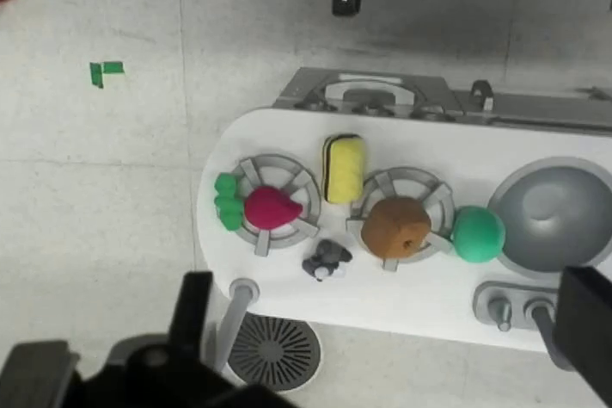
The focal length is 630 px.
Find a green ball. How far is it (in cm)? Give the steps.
Position in the image: (480, 235)
Endpoints: (471, 263), (484, 208)
Size in the image = sqrt((484 - 471)^2 + (263 - 208)^2) = 57 px
True size ≈ 7.3 cm
Distance = focal length * true size / size in the image = 630 * 7.3 / 57 = 80.7 cm
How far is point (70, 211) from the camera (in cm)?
145.4
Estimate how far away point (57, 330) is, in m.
1.599
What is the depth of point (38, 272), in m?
1.535
